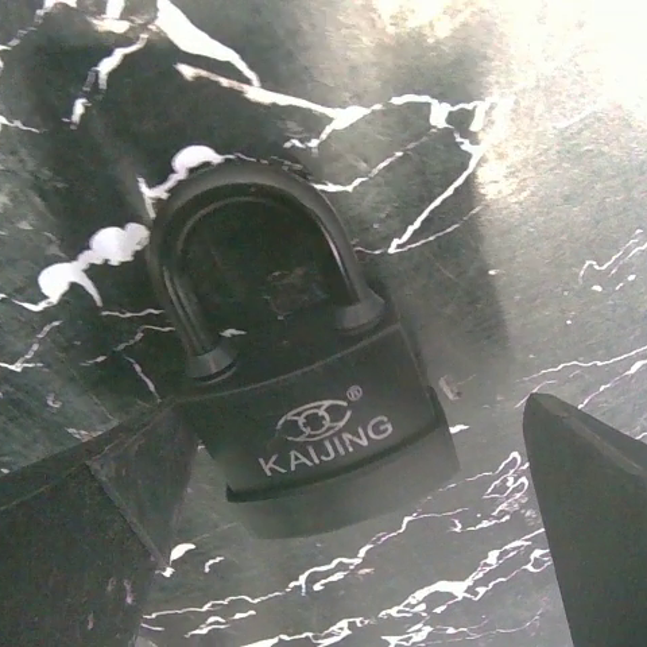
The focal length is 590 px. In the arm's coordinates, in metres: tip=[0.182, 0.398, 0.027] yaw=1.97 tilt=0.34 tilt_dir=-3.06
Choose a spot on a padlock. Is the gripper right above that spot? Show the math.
Padlock: at (306, 401)
Going straight down, the gripper lands at: (338, 398)
Gap right in the picture ≈ -0.008 m
Gap up in the picture ≈ 0.015 m
Picture right, in the arm's axes = (cos(yaw), sin(yaw)) = (cos(1.97), sin(1.97)) = (-0.389, 0.921)
Picture up, in the arm's axes = (-sin(yaw), cos(yaw)) = (-0.921, -0.389)
Move = gap right × picture right + gap up × picture up = -0.008 × (-0.389, 0.921) + 0.015 × (-0.921, -0.389) = (-0.011, -0.013) m
New position = tip + move = (0.182, 0.398) + (-0.011, -0.013) = (0.171, 0.385) m
Length of the move = √((-0.011)² + (-0.013)²) = 0.017 m
Lined up (within 0.02 m)? 0.017 < 0.02, so yes
